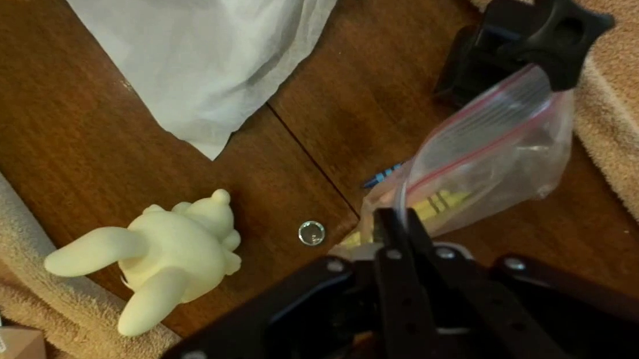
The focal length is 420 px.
Seen from the camera, of the yellow crayon at pixel (440, 202) and the surface at (366, 0) the further one is the surface at (366, 0).
In camera coordinates, the surface at (582, 254) has a depth of 29.2 cm.
The yellow crayon at pixel (440, 202) and the black clamp at pixel (520, 43) are 7.2 cm apart.
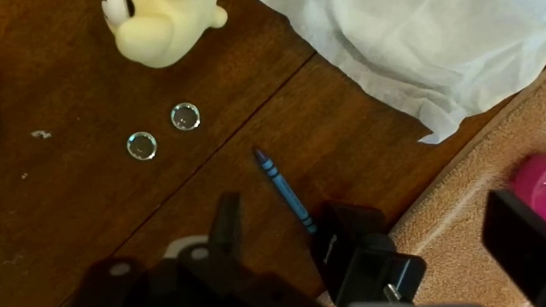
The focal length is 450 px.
In camera coordinates, the blue crayon at pixel (285, 192) has a depth of 32.3 cm.
The blue crayon at pixel (285, 192) and the surface at (532, 145) are 20.4 cm apart.
